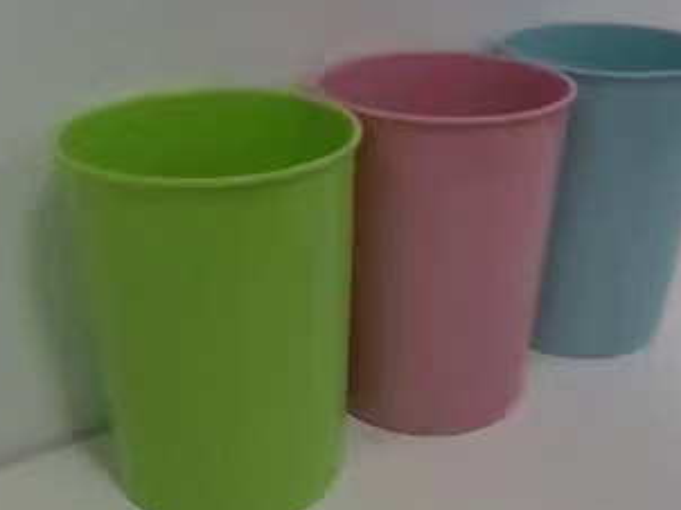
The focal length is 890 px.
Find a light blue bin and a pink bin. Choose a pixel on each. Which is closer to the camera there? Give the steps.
Light blue bin: pixel (625, 186), depth: about 61.9 cm
Pink bin: pixel (443, 233), depth: about 53.6 cm
Depths: 53.6 < 61.9
Closer: pink bin
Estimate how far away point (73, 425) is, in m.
0.608
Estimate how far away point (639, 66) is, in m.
0.701
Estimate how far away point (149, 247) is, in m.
0.438
